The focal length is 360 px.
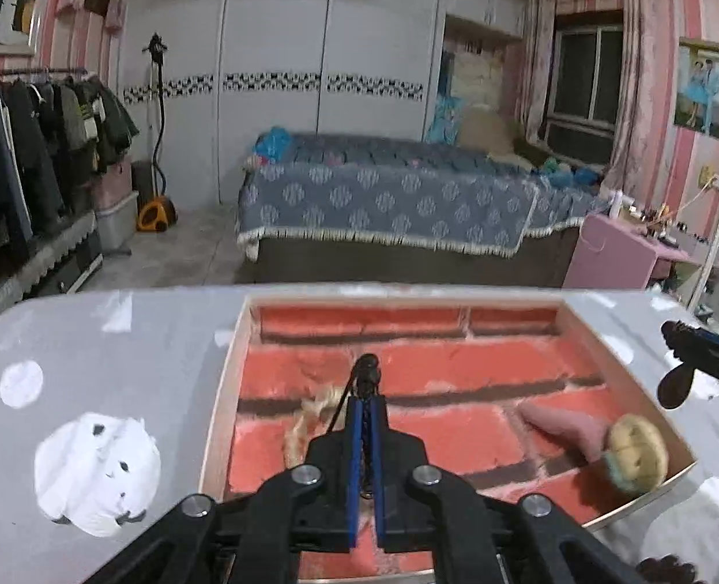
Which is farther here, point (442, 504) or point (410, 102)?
point (410, 102)

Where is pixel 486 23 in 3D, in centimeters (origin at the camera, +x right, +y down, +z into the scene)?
(124.8, -272.2, 263.5)

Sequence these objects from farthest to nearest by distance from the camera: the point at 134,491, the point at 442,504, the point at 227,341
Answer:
the point at 227,341
the point at 134,491
the point at 442,504

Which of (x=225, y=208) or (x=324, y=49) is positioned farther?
(x=225, y=208)

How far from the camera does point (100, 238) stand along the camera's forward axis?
2.074m

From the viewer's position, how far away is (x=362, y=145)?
9.729 feet

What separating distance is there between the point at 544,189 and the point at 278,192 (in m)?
1.221

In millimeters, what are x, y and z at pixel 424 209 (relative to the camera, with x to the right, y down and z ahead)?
(265, -341, 1423)

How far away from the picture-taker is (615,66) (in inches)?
74.12

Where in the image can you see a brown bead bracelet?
(677, 580)

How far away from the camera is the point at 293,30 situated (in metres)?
2.497

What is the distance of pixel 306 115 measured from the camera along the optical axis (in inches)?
115.50

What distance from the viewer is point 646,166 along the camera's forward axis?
1.698 m

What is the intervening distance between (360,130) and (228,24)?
1652 mm

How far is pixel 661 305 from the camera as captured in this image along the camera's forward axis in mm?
426

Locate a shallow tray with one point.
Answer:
(233, 372)

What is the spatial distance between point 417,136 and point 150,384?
3454 millimetres

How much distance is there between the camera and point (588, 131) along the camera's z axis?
2397 mm

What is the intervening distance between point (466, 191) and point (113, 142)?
2073 mm
